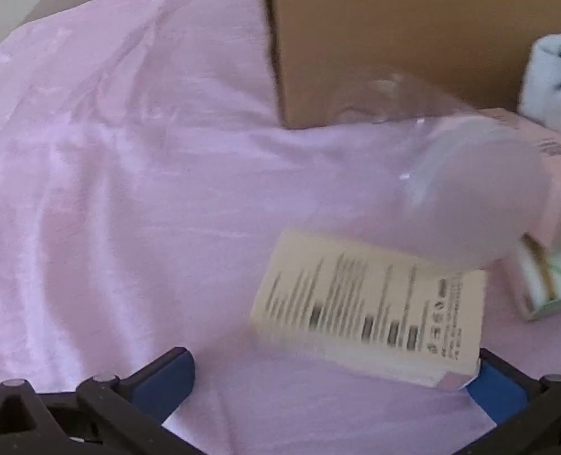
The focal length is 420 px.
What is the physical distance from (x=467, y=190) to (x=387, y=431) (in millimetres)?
86

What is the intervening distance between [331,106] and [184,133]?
8.1 centimetres

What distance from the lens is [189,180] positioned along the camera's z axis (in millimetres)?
202

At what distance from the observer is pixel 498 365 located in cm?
10.6

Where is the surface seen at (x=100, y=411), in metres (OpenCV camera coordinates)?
(-0.040, 0.038, 0.078)

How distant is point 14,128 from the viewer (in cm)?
24.7

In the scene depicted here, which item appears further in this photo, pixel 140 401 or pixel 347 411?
pixel 347 411

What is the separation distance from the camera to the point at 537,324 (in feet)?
0.468

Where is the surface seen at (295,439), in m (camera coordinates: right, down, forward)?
(0.004, 0.073, 0.131)

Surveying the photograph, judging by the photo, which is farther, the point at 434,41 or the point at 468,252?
the point at 434,41

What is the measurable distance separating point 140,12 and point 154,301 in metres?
0.281

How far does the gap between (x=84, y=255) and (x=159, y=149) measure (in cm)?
6.9

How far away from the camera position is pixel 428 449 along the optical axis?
0.123 metres

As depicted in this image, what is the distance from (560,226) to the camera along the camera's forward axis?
122mm

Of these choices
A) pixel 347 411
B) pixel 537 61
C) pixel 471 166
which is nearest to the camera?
pixel 471 166

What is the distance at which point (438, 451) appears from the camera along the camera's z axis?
4.81 inches

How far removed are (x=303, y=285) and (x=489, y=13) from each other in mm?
144

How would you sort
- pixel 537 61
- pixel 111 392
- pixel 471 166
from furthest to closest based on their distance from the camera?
pixel 537 61 > pixel 471 166 > pixel 111 392

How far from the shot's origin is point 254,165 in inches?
8.01

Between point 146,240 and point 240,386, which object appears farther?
point 146,240

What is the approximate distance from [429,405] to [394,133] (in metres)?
0.136

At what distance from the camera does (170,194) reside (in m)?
0.198

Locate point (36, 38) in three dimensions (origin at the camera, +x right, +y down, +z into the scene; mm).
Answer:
(-248, -189, 333)
